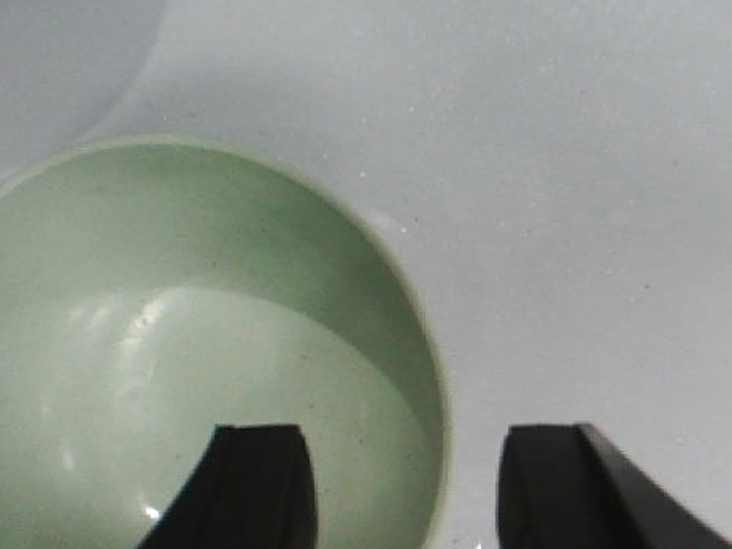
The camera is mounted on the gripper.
### Find the real distance, not the image one, between the spot at pixel <527, 54> and the spot at pixel <483, 340>.
[a] 0.082m
[b] 0.359m
[c] 0.171m
[d] 0.752m
a

### How far back from the lens is the spot at pixel <94, 421>?
[a] 0.452m
[b] 0.233m
b

### how far away is the spot at pixel <459, 48> from the spot at pixel <342, 476>
[a] 0.126m
[b] 0.065m
a

### Please report the distance between the lens and the spot at pixel <342, 476>.
[a] 0.152m
[b] 0.222m
b

### I'd like to know the distance between the spot at pixel <713, 91> and the spot at pixel <46, 292>.
[a] 0.188m
[b] 0.039m
[c] 0.085m
[d] 0.413m
a

### is the spot at pixel <483, 340> closer than 0.09m to the camera
[a] Yes
[b] No
b

### How far away does the spot at pixel <713, 91> sit from the point where this was shot?
[a] 0.343m
[b] 0.213m
b

